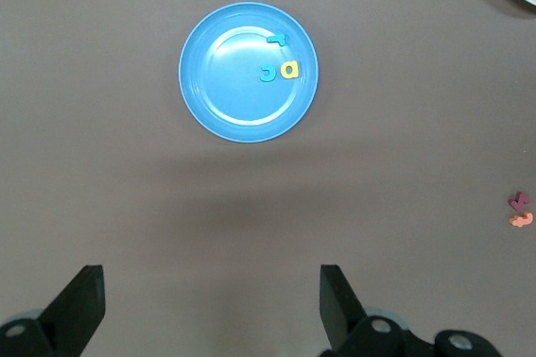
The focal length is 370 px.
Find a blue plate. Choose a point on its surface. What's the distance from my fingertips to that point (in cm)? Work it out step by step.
Where the fingertips would meet: at (213, 272), depth ≈ 16.4 cm
Blue plate: at (249, 59), depth ≈ 53.5 cm
Ahead = object depth − fingertip depth = 53.5 − 16.4 = 37.1 cm
Right of the fingertips ≈ 2.9 cm
Down from the fingertips ≈ -17.1 cm
Total distance = √(ahead² + right² + down²) = √(37.1² + 2.9² + (-17.1)²) = 41.0 cm
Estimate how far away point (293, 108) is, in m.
0.537
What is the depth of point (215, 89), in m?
0.544
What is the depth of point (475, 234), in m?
0.571
